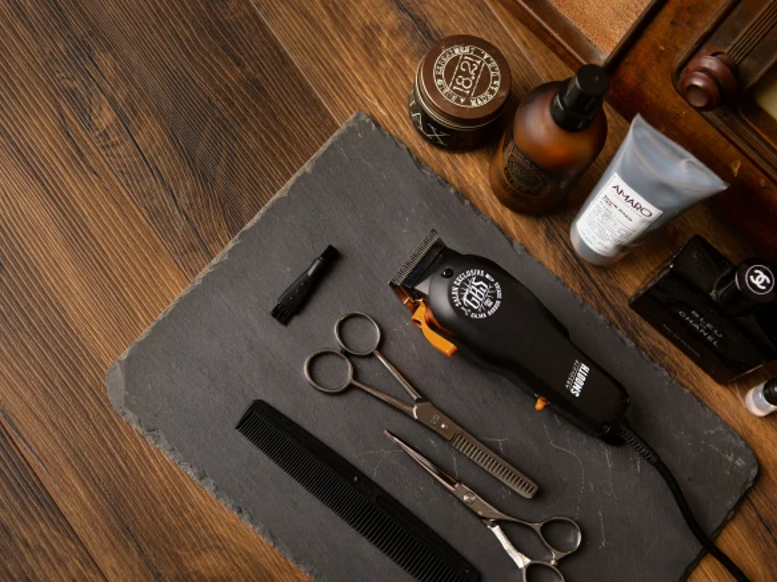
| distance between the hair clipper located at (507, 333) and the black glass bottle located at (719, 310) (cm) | 13.5 |
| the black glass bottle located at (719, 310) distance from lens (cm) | 58.0 |
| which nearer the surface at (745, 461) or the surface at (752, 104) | surface at (752, 104) |
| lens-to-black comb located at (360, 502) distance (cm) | 59.2 |
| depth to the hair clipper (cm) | 55.5 |
